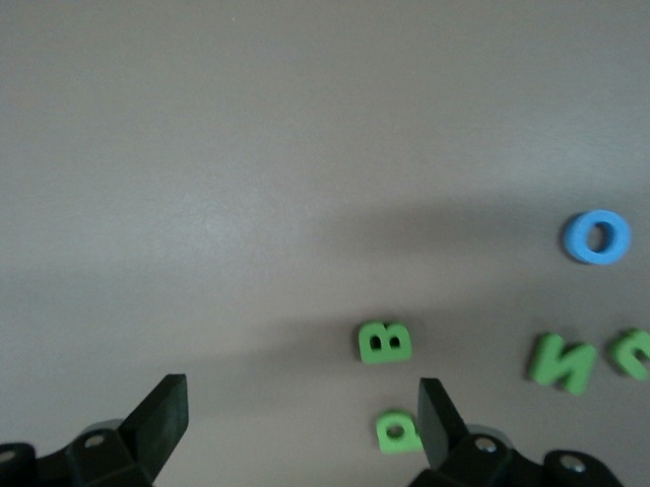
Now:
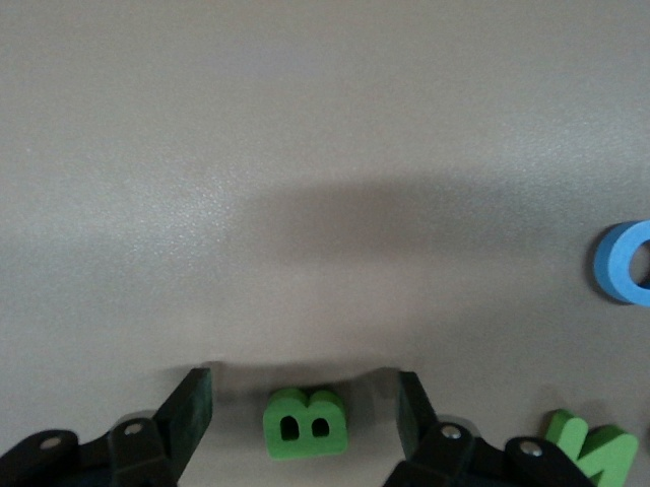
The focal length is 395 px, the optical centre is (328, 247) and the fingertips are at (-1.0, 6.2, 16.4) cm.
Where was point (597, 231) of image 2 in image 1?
[565, 217]
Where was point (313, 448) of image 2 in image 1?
[390, 357]
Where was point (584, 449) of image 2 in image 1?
[562, 355]
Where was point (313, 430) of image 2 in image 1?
[390, 345]
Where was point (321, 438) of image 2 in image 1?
[395, 350]
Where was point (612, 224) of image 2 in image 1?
[576, 213]
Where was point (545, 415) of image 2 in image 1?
[536, 334]
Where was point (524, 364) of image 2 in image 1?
[521, 303]
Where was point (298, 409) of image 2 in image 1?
[380, 330]
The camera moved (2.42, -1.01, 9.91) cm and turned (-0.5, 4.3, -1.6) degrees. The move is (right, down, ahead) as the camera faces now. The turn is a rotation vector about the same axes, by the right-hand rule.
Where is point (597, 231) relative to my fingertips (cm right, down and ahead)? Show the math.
In image 1: (565, 217)
Lens distortion: small
With the camera's turn undone = (565, 217) rotated by (0.5, -4.3, 1.6) degrees = (527, 221)
Shift in x = 527 - 597 = -70 px
Pixels from centre = 527 - 328 = 199 px
Depth = (focal length * move right - pixels from centre * move ahead) / shift = (395 * 2.42 - 199 * 9.91) / (-70) = (955.9 - 1972.09) / (-70) = -1016.19 / (-70) = 14.5 cm
Right of the camera = (x - centre x) * depth / focal length = (597 - 328) * 14.5 / 395 = 9.9 cm
Down from the camera = (y - centre y) * depth / focal length = (231 - 247) * 14.5 / 395 = -0.6 cm
Offset = (right, down, depth) - fingertips = (9.9, -0.6, 14.5) - (-1.0, 6.2, 16.4) = (10.9, -6.8, -1.9) cm
Between the fingers? no
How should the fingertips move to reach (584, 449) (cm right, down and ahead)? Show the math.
In image 1: (562, 355)
Lens distortion: small
With the camera's turn undone = (562, 355) rotated by (0.5, -4.3, 1.6) degrees = (520, 353)
Shift in y = 353 - 449 = -96 px
Pixels from centre = 353 - 247 = 106 px
Depth = (focal length * move down - pixels from centre * move ahead) / shift = (395 * (-1.01) - 106 * 9.91) / (-96) = (-398.95 - 1050.46) / (-96) = -1449.41 / (-96) = 15.1 cm
Right of the camera = (x - centre x) * depth / focal length = (584 - 328) * 15.1 / 395 = 9.8 cm
Down from the camera = (y - centre y) * depth / focal length = (449 - 247) * 15.1 / 395 = 7.7 cm
Offset = (right, down, depth) - fingertips = (9.8, 7.7, 15.1) - (-1.0, 6.2, 16.4) = (10.8, 1.5, -1.3) cm
Between the fingers? no
